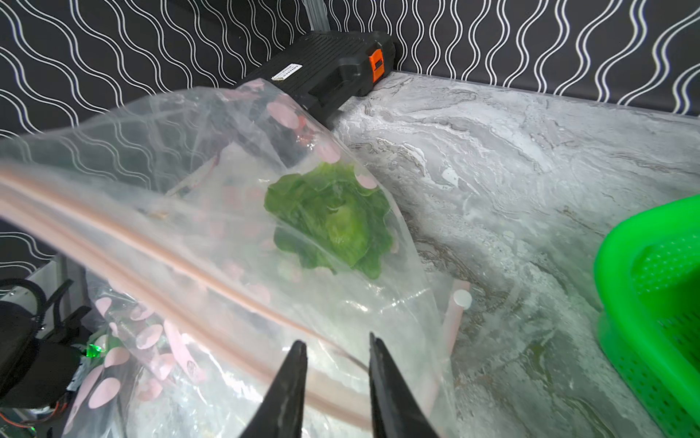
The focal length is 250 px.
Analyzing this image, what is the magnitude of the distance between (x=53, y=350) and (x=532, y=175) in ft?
2.13

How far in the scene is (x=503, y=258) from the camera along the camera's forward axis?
27.6cm

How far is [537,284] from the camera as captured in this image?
253 mm

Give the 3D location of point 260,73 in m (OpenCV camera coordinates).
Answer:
(-0.186, -0.307, 0.575)

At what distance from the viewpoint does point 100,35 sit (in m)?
0.41

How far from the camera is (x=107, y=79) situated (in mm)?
439

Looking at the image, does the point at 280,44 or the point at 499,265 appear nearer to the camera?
the point at 499,265

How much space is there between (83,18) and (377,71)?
0.51 m

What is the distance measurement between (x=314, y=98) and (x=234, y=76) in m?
0.27

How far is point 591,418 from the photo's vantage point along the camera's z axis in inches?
7.54

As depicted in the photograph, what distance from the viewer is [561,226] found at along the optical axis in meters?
0.28

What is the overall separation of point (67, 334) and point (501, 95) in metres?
0.78

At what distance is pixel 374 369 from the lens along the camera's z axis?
79 millimetres

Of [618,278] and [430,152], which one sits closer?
[618,278]

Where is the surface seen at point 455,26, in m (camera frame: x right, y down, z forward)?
(0.223, -0.338, 0.471)

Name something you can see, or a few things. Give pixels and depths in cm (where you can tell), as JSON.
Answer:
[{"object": "bag", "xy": [189, 189]}, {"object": "case", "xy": [321, 72], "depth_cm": 50.1}, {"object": "orange latch", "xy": [377, 65], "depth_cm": 52.1}]

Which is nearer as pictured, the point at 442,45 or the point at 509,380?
the point at 509,380

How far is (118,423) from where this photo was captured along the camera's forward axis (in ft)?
0.90
